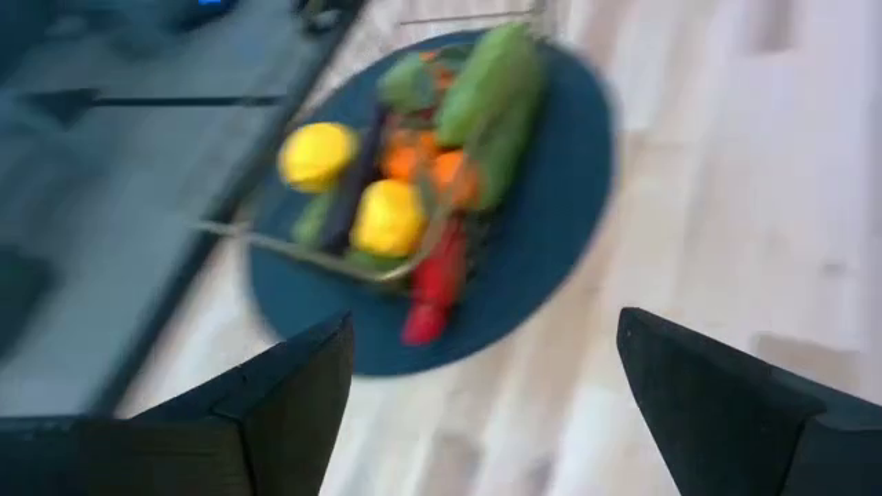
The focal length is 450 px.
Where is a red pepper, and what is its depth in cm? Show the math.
Position in the image: (438, 274)
Endpoints: (419, 345), (454, 219)
Apparent size = √((454 - 419)² + (345 - 219)²) = 131 px
True size ≈ 9.5 cm
Depth = focal length · true size / apparent size = 450 · 9.5 / 131 = 32.6 cm
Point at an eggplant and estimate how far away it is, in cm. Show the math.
Position in the image: (363, 172)
Endpoints: (325, 252), (389, 113)
Apparent size = √((389 - 325)² + (252 - 113)²) = 153 px
True size ≈ 13.6 cm
Depth = focal length · true size / apparent size = 450 · 13.6 / 153 = 40.0 cm
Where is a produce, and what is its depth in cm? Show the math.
Position in the image: (390, 219)
Endpoints: (380, 255), (401, 180)
Apparent size = √((401 - 380)² + (255 - 180)²) = 78 px
True size ≈ 5.7 cm
Depth = focal length · true size / apparent size = 450 · 5.7 / 78 = 32.9 cm
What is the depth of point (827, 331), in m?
0.247
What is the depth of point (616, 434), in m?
0.264
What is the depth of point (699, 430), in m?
0.077
